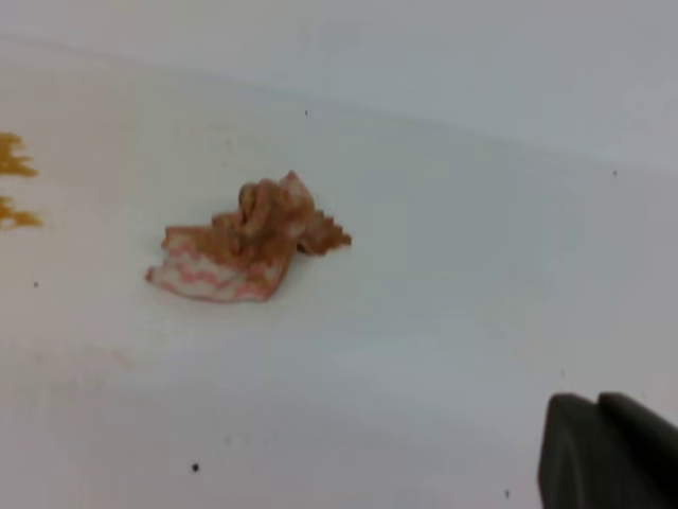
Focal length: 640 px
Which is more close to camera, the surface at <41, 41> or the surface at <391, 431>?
the surface at <391, 431>
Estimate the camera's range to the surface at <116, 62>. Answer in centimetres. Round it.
64 cm
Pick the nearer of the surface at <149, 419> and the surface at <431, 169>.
the surface at <149, 419>
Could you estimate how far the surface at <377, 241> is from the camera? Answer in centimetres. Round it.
48 cm
